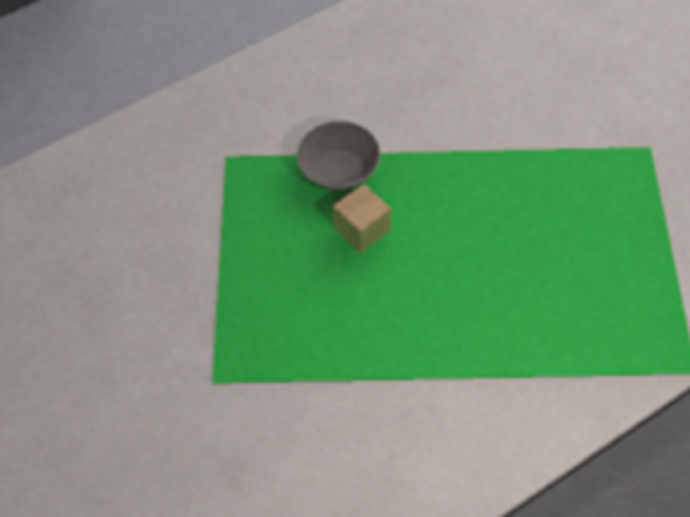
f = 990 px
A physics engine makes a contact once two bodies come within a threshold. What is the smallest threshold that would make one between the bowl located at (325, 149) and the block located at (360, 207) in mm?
11

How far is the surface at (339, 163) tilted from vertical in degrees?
89

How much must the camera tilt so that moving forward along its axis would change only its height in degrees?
32

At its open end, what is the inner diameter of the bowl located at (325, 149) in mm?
90

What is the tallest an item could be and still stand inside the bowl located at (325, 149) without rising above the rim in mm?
30

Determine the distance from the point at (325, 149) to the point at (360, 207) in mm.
123

